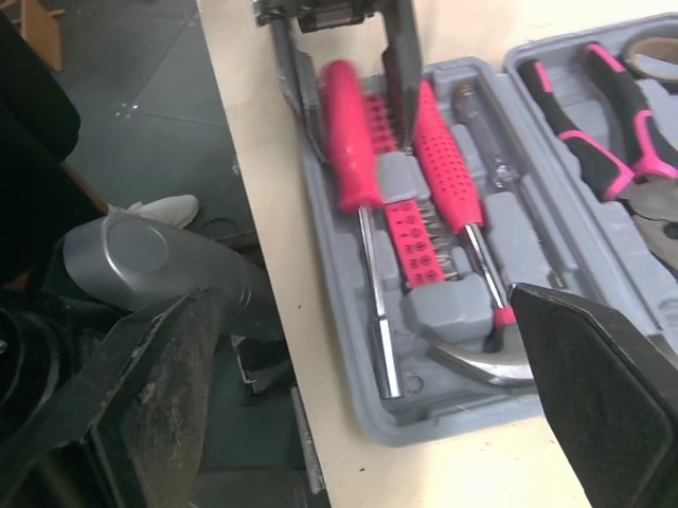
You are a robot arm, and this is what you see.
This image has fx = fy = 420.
Is the camera closer to the pink bit holder @ (408, 222) than to the spot at pixel (547, 294)?
Options: No | Yes
Answer: No
distance camera the spot at pixel (485, 381)
Options: 6.9 in | 1.5 in | 3.2 in
Answer: 6.9 in
What's the extra depth of the spot at pixel (409, 214) beyond the spot at pixel (391, 418)?
Options: 0.6 in | 1.0 in | 1.5 in | 2.5 in
Answer: 1.5 in
